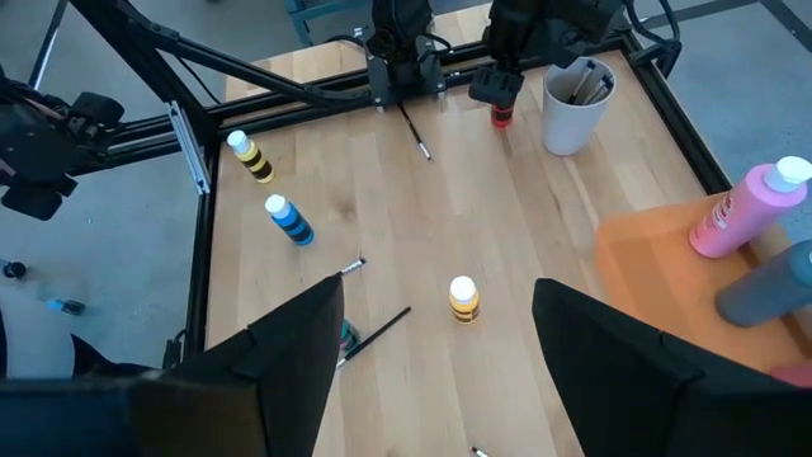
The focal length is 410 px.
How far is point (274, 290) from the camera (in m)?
0.588
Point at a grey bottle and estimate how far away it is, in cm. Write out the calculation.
Pixel: (770, 292)
Opposite edges: (759, 267), (787, 312)
Apparent span = √((787 - 759)² + (312 - 267)²) = 53 px
True span ≈ 5.1 cm
Depth = focal length · true span / apparent span = 410 · 5.1 / 53 = 39.5 cm
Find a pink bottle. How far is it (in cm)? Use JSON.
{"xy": [770, 191], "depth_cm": 39.4}
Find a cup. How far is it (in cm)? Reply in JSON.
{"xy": [571, 119], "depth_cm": 52.8}
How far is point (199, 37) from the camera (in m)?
2.291
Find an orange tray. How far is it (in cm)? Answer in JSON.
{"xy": [664, 283], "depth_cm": 50.5}
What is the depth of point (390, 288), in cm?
56.1
